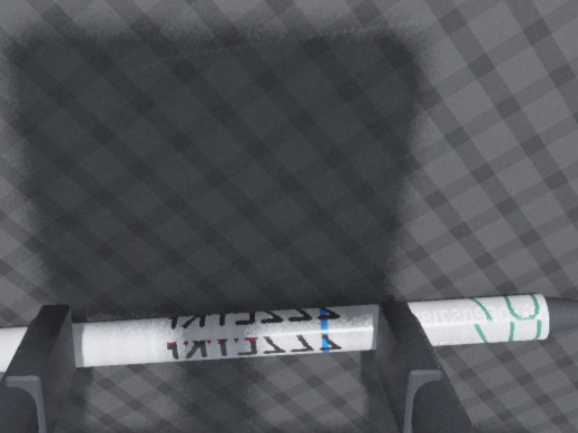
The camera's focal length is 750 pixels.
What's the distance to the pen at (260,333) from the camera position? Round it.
Roughly 14 cm.
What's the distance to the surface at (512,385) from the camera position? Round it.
Roughly 17 cm.
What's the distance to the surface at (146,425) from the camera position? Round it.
Roughly 17 cm.
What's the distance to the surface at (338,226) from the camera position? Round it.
Roughly 14 cm.
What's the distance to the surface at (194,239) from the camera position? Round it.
Roughly 14 cm.
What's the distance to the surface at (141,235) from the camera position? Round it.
Roughly 14 cm.
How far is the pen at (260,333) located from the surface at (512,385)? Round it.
Roughly 6 cm.
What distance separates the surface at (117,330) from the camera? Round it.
Roughly 15 cm.
